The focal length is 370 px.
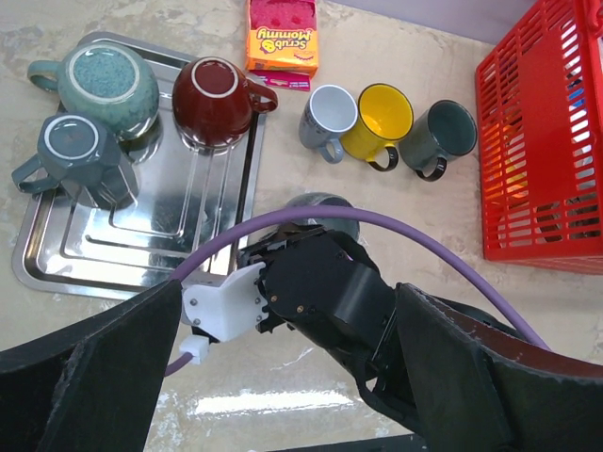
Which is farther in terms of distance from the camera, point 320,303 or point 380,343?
point 380,343

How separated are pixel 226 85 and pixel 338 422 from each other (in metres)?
0.463

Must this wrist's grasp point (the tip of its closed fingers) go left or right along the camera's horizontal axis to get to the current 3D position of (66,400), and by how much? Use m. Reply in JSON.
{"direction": "left", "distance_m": 0.042}

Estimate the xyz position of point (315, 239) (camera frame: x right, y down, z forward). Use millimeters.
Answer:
(5, 7, 231)

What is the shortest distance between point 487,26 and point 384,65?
9.28 inches

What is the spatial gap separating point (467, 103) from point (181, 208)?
1.809 feet

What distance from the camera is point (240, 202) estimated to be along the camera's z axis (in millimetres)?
512

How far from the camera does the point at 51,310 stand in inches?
16.48

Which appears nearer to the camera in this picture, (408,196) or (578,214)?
(578,214)

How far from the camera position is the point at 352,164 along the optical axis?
582 mm

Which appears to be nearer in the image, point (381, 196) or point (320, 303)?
point (320, 303)

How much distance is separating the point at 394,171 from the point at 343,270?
431 mm

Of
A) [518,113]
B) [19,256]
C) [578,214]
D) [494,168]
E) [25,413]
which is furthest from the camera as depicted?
[494,168]

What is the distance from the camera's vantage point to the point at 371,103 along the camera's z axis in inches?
21.51

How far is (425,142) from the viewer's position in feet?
1.789

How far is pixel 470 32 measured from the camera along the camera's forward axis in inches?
27.95

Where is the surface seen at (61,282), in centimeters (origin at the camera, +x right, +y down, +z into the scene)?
(-28.7, 6.2, 42.5)

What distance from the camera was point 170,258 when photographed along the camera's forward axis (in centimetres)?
46.9

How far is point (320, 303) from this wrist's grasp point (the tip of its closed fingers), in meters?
0.058

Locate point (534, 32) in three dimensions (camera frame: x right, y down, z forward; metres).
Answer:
(0.353, -0.306, 0.564)

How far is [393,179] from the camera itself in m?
0.600

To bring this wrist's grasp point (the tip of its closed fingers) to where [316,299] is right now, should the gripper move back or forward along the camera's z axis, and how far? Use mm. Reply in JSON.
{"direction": "forward", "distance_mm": 56}

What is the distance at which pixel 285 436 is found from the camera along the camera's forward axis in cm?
46.9

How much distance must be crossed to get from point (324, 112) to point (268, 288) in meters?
0.333

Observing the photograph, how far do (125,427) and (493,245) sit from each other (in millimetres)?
614

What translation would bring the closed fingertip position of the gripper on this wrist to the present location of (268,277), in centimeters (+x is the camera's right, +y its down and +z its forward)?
(-1.6, 0.6, 8.2)

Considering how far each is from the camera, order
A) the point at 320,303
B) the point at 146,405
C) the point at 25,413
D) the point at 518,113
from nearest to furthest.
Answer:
the point at 25,413
the point at 146,405
the point at 320,303
the point at 518,113
